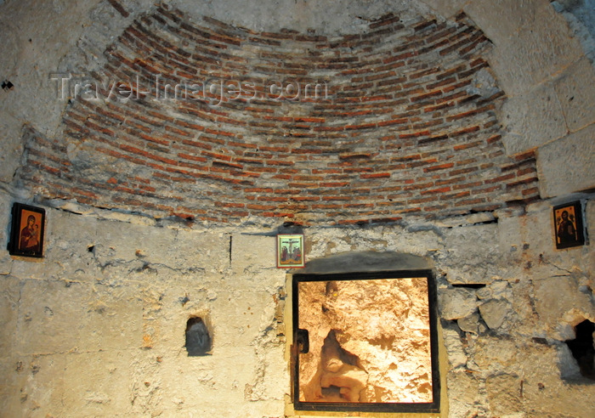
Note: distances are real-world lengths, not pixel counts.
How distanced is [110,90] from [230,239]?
1746 millimetres

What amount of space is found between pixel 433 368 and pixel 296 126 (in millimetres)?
2669

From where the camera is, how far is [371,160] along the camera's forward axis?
4.74 meters

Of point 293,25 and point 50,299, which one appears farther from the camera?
point 293,25

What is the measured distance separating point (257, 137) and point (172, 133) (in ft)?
2.73

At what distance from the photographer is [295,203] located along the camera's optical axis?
4.84 meters

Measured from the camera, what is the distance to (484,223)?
4312 millimetres

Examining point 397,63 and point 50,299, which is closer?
point 50,299

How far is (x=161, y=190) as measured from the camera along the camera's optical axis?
4.45 metres

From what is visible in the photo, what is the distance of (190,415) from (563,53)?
4.32 meters

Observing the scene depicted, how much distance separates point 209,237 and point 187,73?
1.58 meters

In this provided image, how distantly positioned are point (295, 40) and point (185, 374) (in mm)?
3351

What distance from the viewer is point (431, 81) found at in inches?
175

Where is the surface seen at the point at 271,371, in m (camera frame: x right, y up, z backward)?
(-0.25, -1.57, -4.54)

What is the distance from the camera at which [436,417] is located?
4.23m

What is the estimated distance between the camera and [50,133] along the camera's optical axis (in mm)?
3715

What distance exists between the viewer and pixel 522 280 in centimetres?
401

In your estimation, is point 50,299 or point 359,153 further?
point 359,153

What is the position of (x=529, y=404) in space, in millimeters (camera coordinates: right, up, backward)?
(1911, -1611, -3871)

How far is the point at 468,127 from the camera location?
434 centimetres

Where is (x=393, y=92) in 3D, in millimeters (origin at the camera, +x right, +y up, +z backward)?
(943, 1142, -4602)
